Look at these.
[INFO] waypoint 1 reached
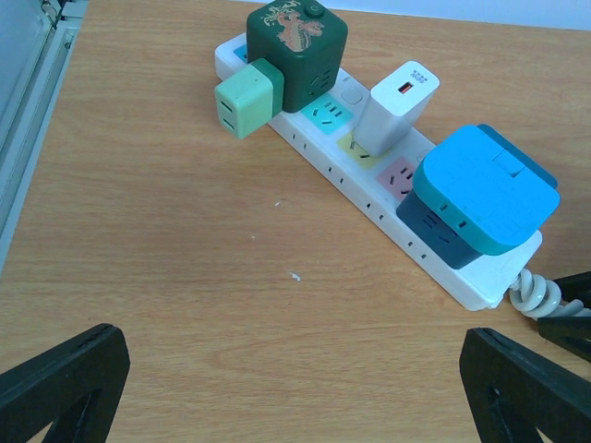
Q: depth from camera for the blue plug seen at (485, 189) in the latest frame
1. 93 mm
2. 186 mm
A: 2
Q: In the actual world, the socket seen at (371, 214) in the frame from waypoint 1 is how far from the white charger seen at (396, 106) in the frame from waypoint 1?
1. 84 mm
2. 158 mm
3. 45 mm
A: 1
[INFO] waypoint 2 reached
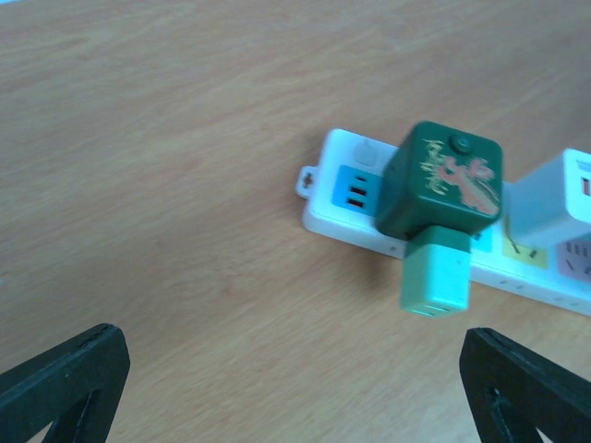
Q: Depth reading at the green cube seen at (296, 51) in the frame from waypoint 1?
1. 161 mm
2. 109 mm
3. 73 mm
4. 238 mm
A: 4
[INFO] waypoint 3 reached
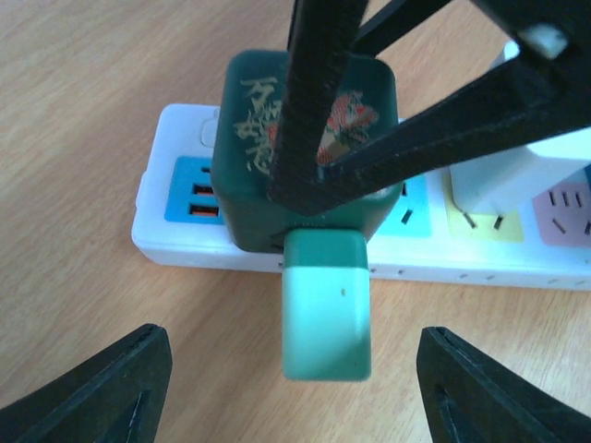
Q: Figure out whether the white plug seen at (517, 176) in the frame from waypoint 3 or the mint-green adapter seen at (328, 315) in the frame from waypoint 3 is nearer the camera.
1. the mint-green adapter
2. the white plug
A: 1
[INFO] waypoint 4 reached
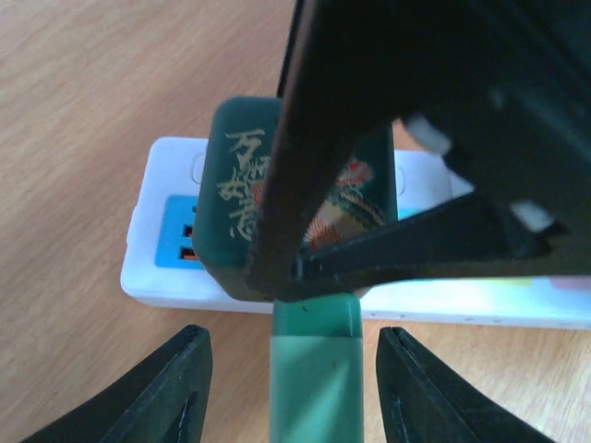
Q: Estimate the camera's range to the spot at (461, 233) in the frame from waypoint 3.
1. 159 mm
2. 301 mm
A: 1
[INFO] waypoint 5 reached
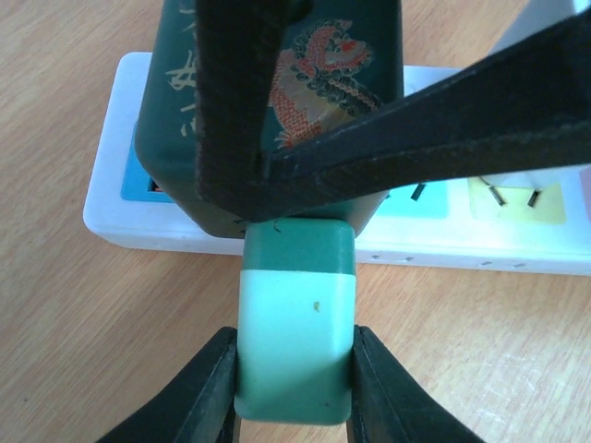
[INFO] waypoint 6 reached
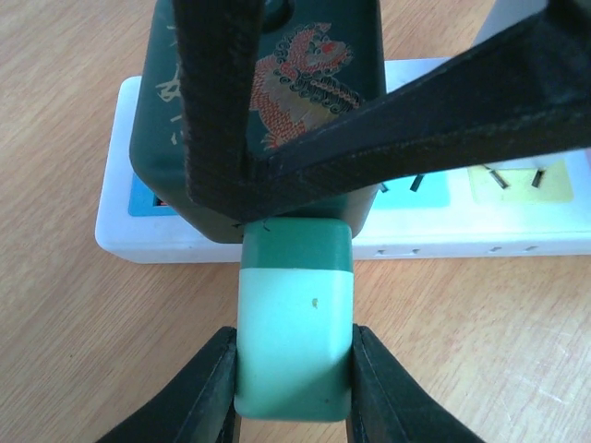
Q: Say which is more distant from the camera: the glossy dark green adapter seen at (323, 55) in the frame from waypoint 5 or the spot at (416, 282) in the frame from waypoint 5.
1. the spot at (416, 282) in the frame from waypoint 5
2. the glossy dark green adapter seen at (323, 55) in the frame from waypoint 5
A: 1
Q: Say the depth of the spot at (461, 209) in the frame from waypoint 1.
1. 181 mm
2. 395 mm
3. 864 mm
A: 1
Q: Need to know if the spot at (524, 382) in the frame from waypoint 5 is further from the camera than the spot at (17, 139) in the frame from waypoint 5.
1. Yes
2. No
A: 2
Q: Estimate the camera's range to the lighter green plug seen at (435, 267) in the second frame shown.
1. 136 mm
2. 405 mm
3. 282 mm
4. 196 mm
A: 4
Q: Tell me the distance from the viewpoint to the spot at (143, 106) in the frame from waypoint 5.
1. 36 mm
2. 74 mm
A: 2
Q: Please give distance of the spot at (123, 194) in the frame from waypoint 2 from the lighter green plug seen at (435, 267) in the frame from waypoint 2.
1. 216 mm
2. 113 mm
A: 1
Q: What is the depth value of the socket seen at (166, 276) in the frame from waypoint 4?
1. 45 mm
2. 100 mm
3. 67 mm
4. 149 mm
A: 4
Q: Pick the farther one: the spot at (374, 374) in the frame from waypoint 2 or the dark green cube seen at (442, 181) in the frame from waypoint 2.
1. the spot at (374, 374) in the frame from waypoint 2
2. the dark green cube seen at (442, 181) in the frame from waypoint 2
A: 1
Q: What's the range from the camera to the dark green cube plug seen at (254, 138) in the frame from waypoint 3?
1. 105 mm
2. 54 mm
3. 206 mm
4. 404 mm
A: 1
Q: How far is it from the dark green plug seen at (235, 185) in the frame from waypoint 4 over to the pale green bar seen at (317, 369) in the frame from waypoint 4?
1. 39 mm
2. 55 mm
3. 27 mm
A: 2
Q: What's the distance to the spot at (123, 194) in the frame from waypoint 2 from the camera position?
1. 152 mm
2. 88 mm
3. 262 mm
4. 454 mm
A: 3
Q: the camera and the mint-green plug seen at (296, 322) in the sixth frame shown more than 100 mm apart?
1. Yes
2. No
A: 2
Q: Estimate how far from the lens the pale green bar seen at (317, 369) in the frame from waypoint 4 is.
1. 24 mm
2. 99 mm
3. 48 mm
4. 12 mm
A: 2
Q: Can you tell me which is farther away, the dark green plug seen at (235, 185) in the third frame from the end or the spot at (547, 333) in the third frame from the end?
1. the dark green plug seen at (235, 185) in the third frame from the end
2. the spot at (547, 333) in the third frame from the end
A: 2
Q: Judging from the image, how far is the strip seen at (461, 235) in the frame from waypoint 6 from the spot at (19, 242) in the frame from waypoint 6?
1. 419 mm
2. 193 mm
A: 2
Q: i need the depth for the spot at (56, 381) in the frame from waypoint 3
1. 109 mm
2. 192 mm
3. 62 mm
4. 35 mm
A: 3
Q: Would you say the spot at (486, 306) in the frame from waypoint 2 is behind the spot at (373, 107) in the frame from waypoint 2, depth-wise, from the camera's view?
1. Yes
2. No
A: 2
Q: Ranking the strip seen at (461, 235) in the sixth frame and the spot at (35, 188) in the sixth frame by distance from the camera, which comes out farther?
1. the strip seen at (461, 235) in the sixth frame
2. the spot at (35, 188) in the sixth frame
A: 2
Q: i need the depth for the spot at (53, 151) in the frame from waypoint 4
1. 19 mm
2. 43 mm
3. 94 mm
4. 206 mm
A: 4
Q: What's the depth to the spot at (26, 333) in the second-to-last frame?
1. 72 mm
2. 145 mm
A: 2
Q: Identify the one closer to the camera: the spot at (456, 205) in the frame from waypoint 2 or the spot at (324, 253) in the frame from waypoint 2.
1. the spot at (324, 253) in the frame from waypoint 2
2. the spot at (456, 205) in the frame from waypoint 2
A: 2
